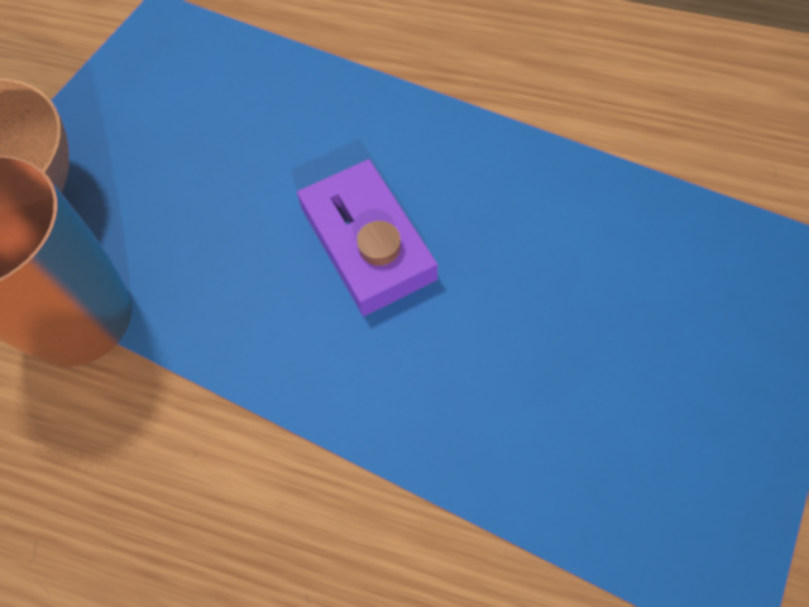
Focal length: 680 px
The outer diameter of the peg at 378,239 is 0.025 m.
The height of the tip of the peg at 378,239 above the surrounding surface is 0.009 m.
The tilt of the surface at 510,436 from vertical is 90 degrees.
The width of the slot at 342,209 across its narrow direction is 0.006 m.
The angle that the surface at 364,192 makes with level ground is 0 degrees.
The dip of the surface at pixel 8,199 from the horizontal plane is 89 degrees.
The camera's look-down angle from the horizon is 64 degrees.
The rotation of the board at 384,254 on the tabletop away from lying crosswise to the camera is 62 degrees.
